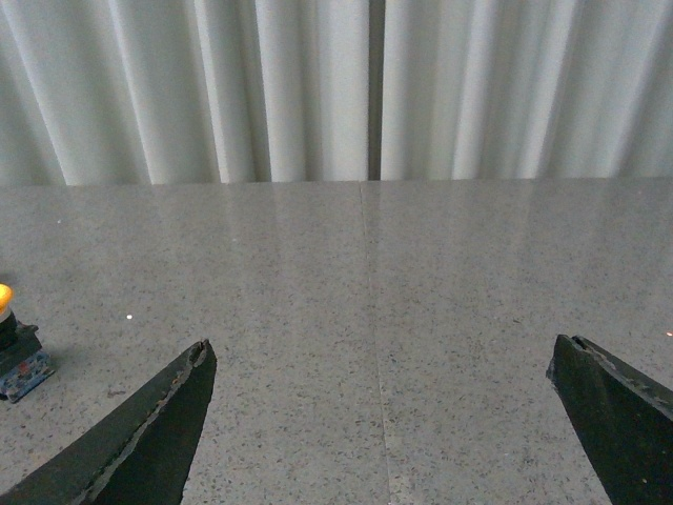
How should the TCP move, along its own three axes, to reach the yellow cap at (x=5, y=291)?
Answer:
It's 23.0 cm left, 8.9 cm down and 15.2 cm forward in the gripper's frame.
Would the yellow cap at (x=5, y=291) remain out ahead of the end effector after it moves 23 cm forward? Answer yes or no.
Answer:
No.
